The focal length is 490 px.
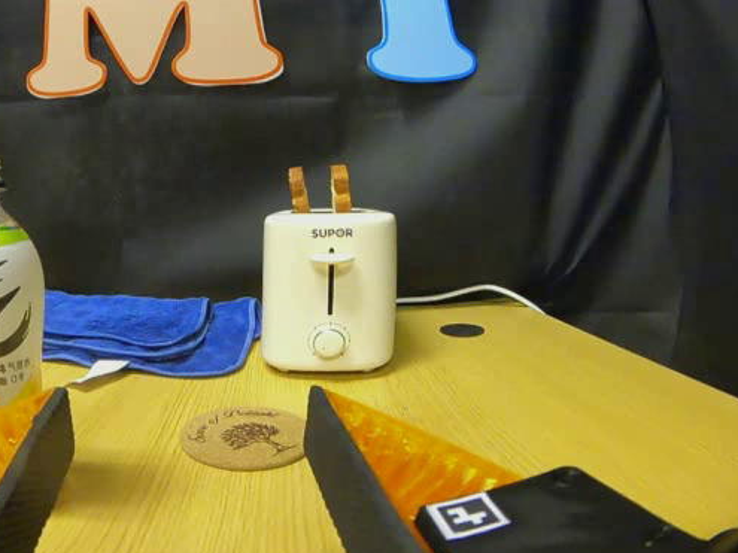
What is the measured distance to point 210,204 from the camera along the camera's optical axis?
0.619 m

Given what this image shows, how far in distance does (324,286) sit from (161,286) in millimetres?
335

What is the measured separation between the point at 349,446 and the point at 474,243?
59.7cm

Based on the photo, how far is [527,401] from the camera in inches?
15.04

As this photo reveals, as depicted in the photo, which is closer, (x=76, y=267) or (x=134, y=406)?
(x=134, y=406)

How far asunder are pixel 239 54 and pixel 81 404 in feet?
1.737

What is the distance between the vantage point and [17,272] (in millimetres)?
152

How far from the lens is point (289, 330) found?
0.426m

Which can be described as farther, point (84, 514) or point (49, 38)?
point (49, 38)

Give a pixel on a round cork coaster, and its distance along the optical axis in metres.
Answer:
[245, 437], 0.309 metres

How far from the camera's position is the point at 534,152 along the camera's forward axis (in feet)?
2.168

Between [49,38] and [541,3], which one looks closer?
[49,38]

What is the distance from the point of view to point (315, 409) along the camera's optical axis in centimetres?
15.0

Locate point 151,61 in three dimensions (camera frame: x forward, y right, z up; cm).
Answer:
(53.9, -28.3, 33.2)

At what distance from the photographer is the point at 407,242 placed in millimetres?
672

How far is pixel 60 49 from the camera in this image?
1.630ft

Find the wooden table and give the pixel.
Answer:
(583, 416)

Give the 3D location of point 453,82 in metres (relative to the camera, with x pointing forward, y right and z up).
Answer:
(0.625, 0.137, 0.295)

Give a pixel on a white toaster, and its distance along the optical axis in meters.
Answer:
[330, 288], 0.419 meters

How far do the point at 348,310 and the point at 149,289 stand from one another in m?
0.361
